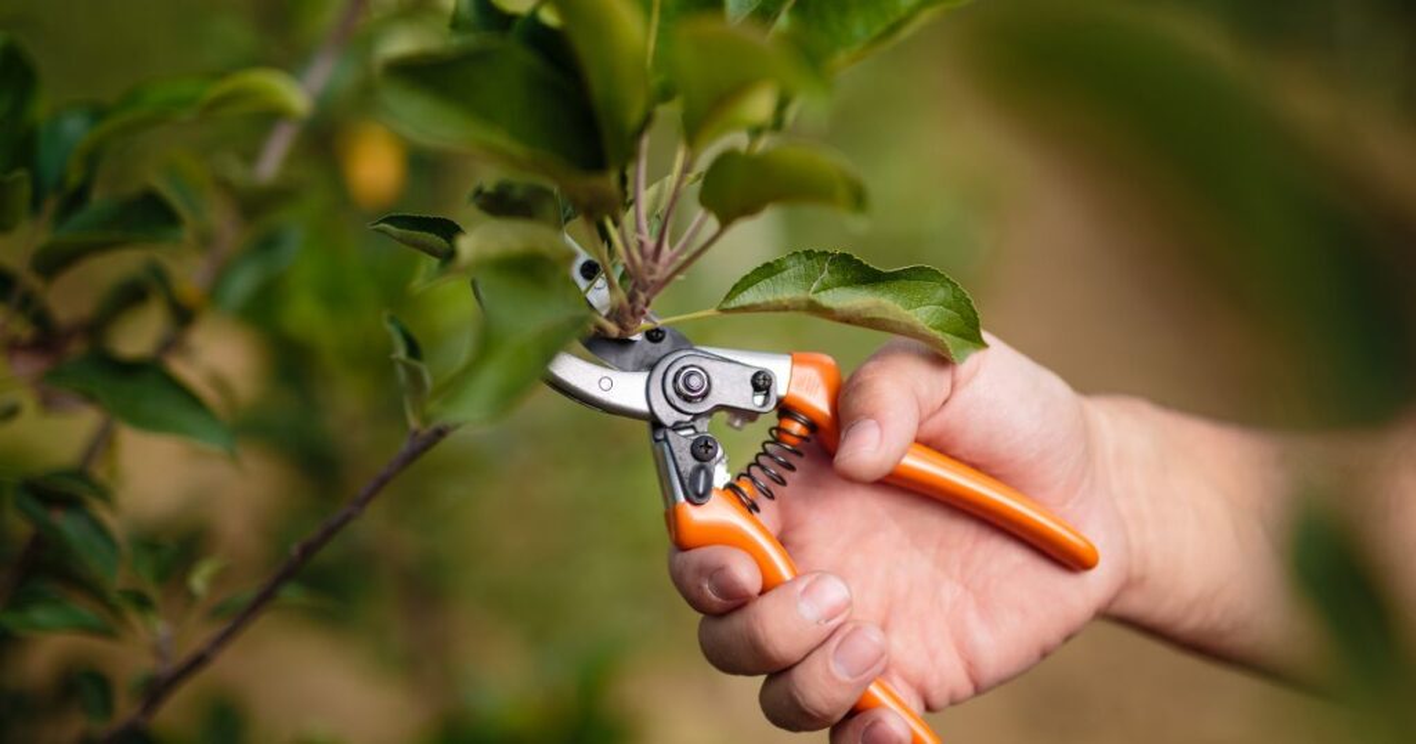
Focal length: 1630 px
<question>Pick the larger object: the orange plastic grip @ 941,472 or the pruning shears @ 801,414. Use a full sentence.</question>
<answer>When the orange plastic grip @ 941,472 is compared to the pruning shears @ 801,414, the one with the greater longest dimension is the pruning shears.</answer>
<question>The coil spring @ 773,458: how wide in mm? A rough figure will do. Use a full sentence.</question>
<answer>Side to side, the width of the coil spring @ 773,458 is about 13 millimetres.</answer>
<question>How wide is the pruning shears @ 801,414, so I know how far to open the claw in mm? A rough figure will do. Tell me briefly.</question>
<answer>Edge to edge, the pruning shears @ 801,414 span 67 millimetres.</answer>
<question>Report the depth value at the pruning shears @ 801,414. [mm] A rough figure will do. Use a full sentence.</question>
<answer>The z-distance from the camera to the pruning shears @ 801,414 is 539 millimetres.</answer>
